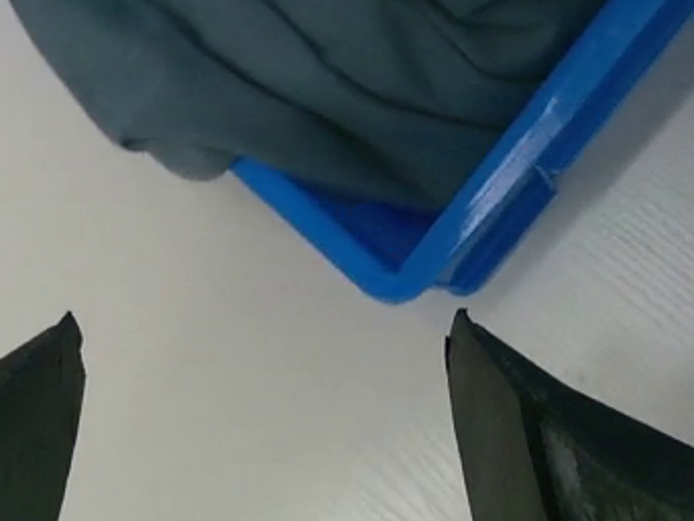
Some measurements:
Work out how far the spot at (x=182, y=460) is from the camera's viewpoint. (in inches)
Looks like 14 in.
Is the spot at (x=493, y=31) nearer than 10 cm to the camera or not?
No.
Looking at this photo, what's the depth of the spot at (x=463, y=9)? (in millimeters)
I'd say 221 mm.
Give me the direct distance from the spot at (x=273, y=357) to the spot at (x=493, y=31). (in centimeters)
roughly 17 cm
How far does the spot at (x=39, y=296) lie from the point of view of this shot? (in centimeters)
The depth is 40 cm.
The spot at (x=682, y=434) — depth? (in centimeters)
28 cm.
